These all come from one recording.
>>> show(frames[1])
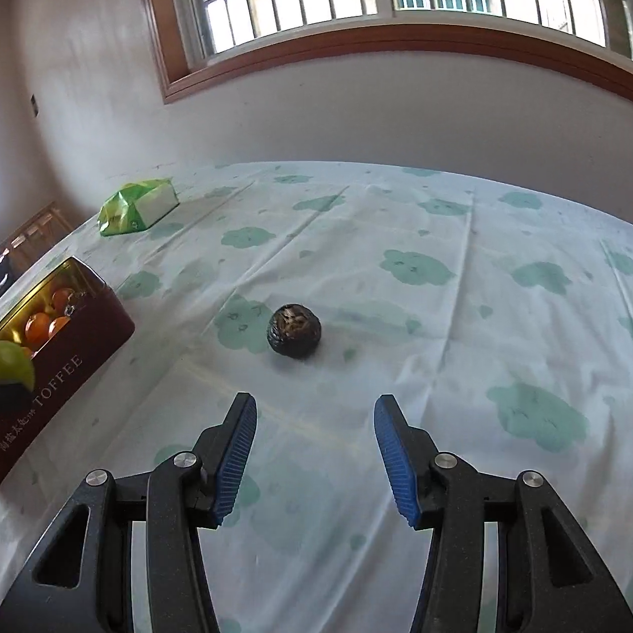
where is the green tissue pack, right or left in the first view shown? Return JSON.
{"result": "left"}
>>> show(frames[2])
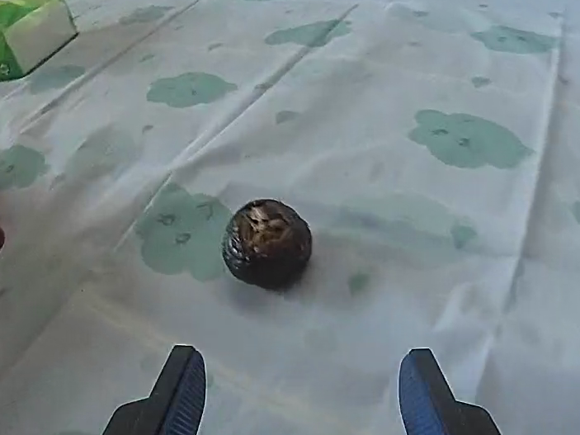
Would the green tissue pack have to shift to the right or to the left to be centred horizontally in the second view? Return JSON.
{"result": "right"}
